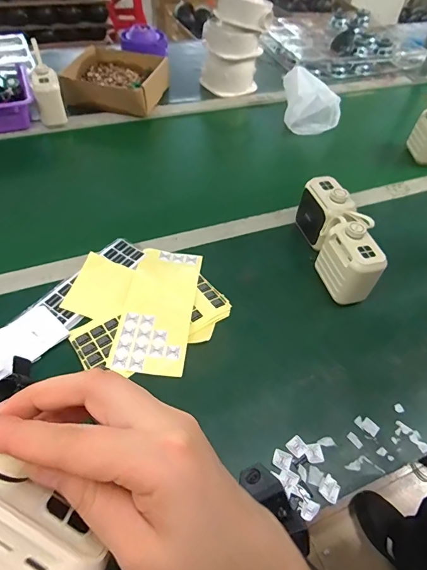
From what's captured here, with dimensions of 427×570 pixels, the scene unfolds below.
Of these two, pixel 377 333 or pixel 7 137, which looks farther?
pixel 7 137

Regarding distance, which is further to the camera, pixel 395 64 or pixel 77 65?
pixel 395 64

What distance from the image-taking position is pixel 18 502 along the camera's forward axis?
0.476 feet

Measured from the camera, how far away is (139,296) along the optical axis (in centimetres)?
51.2

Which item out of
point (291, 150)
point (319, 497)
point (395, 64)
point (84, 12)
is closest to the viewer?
point (319, 497)

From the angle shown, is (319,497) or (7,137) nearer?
(319,497)

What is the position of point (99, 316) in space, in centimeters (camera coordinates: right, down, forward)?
(-15.5, 4.3, 48.9)

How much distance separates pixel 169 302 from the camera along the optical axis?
20.05 inches

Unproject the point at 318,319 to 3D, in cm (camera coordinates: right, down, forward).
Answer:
(15.3, 5.0, 52.3)

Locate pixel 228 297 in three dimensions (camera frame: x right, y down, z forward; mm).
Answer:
(23, 19, 531)

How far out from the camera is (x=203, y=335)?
48.1 centimetres

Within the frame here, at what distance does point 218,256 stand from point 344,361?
9.55 inches

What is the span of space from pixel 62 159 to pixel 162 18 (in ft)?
4.82

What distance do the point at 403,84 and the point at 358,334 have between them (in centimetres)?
97.4

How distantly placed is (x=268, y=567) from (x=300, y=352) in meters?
0.35

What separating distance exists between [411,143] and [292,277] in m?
0.51

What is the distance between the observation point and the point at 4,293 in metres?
0.52

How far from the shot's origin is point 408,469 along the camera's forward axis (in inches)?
43.94

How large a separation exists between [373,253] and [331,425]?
227 mm

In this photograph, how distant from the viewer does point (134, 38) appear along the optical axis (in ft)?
3.41

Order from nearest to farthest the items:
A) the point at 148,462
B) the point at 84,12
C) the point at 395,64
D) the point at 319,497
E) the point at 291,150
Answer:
the point at 148,462 < the point at 319,497 < the point at 291,150 < the point at 395,64 < the point at 84,12

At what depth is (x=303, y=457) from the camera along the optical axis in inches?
15.71

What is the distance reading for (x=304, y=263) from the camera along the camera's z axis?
58.1cm
